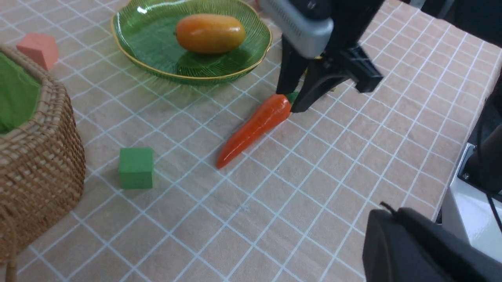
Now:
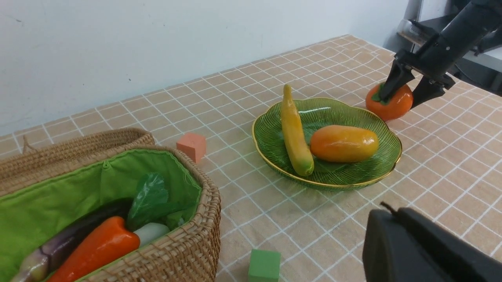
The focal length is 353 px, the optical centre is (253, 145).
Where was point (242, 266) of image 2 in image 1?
[114, 168]
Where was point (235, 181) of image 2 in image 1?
[98, 84]
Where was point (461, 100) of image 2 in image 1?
out of view
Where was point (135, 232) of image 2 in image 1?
out of view
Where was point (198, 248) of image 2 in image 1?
[46, 149]
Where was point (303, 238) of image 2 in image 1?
[179, 134]
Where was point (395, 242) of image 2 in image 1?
on the gripper
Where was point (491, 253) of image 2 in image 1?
[347, 126]
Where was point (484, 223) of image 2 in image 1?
[342, 101]
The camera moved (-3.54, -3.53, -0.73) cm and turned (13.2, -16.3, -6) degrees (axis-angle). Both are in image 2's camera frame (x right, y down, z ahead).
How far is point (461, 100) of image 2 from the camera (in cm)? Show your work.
Same point in image 1: out of view, so can't triangulate
Depth by eye ~ 79.6 cm
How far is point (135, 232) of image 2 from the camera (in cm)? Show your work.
Same point in image 1: out of view, so can't triangulate
Depth by eye ~ 34.8 cm
